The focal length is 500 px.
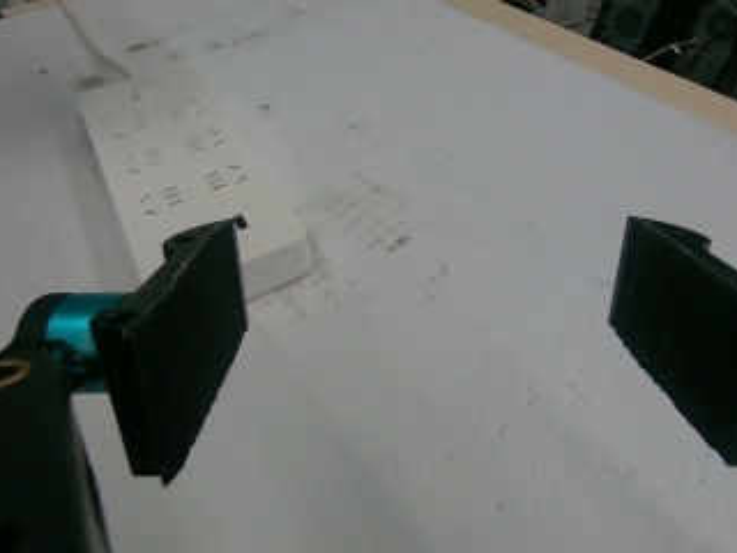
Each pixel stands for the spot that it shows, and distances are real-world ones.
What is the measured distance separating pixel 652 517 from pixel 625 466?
0.021m

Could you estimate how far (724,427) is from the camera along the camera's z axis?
0.078 m

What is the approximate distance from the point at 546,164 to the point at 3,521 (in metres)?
0.350

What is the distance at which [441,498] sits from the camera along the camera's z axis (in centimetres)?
20.8

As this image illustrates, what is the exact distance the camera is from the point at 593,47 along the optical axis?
463 mm

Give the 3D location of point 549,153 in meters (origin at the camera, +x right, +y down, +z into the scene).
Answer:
(0.129, -0.088, 0.352)

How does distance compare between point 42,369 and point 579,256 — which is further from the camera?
point 579,256

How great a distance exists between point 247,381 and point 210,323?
0.520ft

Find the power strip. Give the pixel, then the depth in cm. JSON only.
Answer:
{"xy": [194, 173], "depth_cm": 30.3}

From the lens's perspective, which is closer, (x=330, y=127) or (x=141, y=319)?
(x=141, y=319)

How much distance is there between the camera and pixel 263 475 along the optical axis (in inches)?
8.55

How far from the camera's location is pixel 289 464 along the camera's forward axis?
0.220m

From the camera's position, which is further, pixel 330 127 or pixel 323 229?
pixel 330 127

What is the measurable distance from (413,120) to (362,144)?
47 mm

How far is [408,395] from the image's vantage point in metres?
0.238

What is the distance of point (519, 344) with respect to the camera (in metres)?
0.253

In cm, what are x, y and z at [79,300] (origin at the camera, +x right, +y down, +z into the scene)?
(-4.8, 0.4, 8.5)

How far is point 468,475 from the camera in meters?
0.213
